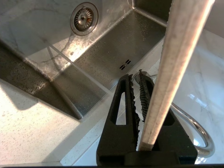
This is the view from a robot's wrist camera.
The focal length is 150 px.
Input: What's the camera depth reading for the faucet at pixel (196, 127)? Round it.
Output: 0.45 m
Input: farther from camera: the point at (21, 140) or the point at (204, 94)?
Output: the point at (204, 94)
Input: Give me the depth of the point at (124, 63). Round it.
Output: 0.56 m
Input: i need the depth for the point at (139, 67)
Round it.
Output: 0.55 m
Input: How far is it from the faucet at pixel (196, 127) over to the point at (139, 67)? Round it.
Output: 0.27 m
